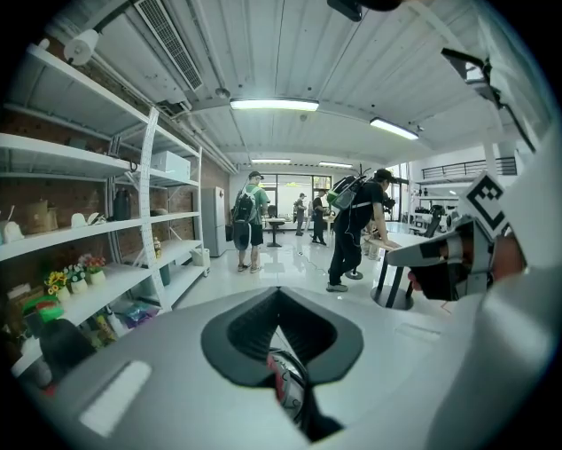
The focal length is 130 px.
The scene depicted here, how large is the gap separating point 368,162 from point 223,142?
4.63 meters

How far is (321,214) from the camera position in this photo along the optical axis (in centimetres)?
354.0

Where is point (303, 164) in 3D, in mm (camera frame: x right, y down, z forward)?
(810, -2168, 4552)

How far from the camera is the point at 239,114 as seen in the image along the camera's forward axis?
83.57 inches

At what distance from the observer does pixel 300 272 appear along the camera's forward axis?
7.047 feet

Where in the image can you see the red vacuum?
(288, 382)

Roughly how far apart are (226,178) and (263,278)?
430.2 cm

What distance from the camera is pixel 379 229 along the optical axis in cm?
108.6

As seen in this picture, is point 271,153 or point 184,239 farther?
point 271,153

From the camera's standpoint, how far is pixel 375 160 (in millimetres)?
3773

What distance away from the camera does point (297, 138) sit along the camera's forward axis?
312.0 centimetres

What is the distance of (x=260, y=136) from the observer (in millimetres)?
3027

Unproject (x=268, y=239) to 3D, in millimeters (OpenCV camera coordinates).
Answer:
(-419, 464, 4348)

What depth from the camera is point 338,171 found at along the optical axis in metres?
4.66

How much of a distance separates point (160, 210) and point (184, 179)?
495 mm

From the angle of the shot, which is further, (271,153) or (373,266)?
(271,153)

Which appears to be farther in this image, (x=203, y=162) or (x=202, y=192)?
(x=203, y=162)

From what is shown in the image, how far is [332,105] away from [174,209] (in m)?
3.22
